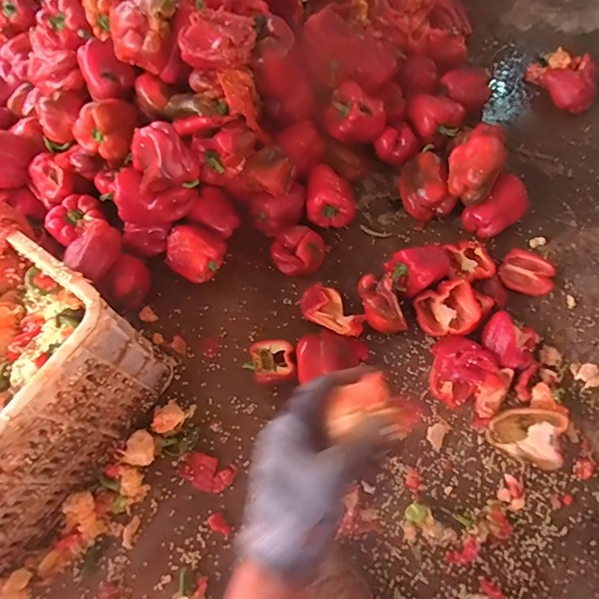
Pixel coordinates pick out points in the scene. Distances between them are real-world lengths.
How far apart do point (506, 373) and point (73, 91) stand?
2.934 feet

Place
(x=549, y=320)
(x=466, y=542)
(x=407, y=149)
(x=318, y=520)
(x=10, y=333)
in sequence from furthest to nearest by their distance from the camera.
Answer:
(x=407, y=149) > (x=549, y=320) > (x=466, y=542) > (x=10, y=333) > (x=318, y=520)

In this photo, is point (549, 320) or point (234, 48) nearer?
point (234, 48)

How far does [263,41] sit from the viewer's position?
69.6 centimetres

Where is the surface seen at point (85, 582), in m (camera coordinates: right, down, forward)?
(-0.307, 0.406, 0.639)

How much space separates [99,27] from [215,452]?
2.497ft

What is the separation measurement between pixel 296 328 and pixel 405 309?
19.3 cm

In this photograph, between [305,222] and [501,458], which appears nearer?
[501,458]

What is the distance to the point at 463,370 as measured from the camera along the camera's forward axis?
0.686 metres

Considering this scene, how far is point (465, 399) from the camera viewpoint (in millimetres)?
700

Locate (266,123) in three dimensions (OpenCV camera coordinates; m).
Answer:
(-0.060, -0.318, 0.802)

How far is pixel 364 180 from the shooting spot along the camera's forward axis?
0.891 metres

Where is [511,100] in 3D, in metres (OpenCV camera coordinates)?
(0.454, -0.427, 0.953)

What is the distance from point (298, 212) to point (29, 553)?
2.200ft

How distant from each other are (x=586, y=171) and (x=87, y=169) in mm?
956

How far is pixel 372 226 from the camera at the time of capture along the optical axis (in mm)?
858

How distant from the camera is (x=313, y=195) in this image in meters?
0.791

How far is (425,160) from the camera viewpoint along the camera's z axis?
81.6 centimetres

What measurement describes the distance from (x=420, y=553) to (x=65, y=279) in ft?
1.964

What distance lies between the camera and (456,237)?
2.789 ft

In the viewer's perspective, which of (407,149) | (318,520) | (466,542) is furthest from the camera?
(407,149)

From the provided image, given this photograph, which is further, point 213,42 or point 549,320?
point 549,320

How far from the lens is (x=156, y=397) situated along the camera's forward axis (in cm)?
72.8
